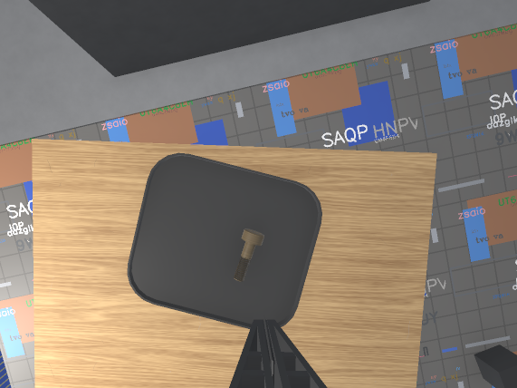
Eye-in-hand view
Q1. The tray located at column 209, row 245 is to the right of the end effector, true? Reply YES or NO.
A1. NO.

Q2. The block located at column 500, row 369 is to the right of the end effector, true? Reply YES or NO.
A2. YES.

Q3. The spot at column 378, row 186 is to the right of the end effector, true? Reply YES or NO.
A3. YES.

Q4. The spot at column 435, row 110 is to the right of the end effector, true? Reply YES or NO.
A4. YES.

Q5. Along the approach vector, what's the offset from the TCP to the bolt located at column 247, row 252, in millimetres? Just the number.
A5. 183

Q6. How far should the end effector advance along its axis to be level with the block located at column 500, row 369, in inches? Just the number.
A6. 7.0

